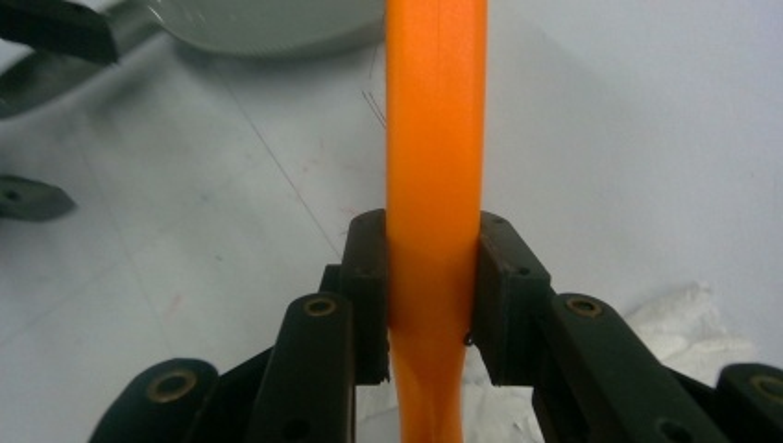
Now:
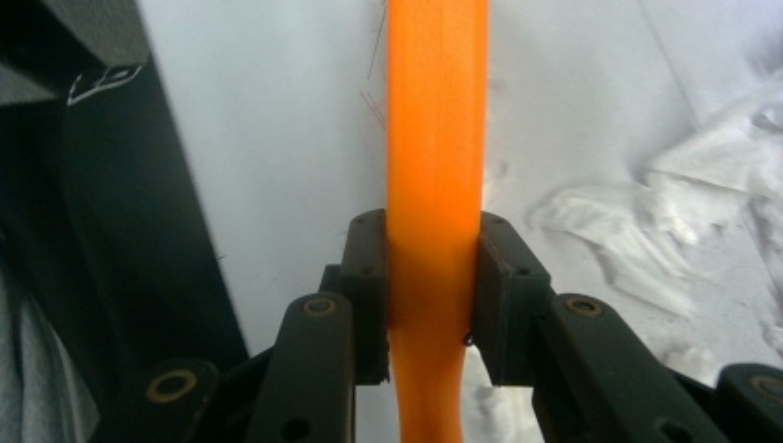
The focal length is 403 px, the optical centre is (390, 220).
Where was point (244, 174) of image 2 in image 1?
out of view
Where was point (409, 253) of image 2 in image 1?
moved
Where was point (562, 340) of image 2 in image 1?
on the gripper
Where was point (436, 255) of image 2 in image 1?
moved
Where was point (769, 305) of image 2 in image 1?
out of view
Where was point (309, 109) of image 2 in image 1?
out of view
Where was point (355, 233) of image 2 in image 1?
on the gripper
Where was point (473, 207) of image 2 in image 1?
moved
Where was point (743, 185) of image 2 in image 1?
out of view
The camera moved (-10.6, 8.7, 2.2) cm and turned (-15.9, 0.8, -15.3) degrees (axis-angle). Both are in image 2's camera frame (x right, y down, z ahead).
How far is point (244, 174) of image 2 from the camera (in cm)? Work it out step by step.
Match in image 1: out of view, so can't triangulate
Depth ≈ 17.2 cm
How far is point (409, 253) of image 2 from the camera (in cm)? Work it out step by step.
Match in image 1: it moved, so can't triangulate
Depth ≈ 9.1 cm
